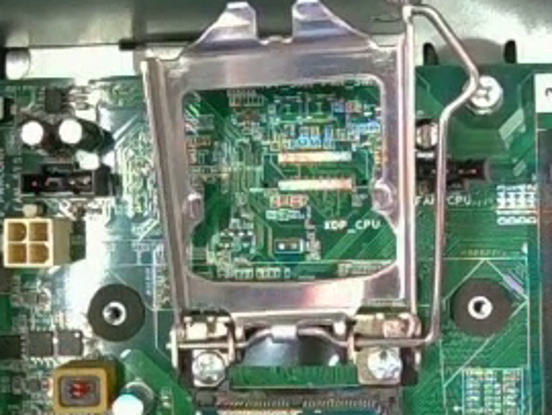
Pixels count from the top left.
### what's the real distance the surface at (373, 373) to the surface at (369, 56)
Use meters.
0.064 m

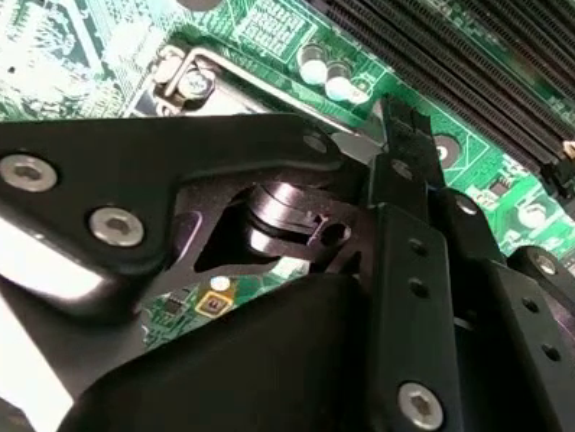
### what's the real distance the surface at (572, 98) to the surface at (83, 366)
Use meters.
0.130 m

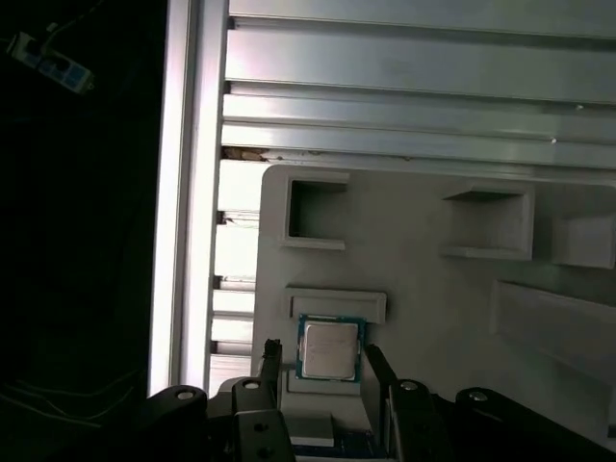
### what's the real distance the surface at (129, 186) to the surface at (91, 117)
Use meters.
0.222 m

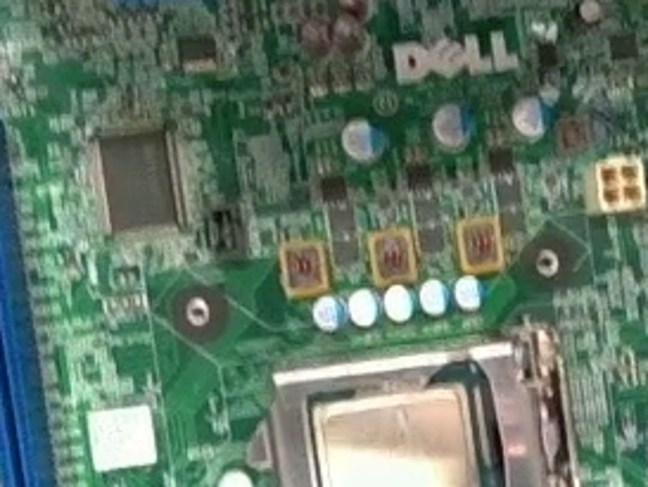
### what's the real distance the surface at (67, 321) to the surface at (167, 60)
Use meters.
0.059 m

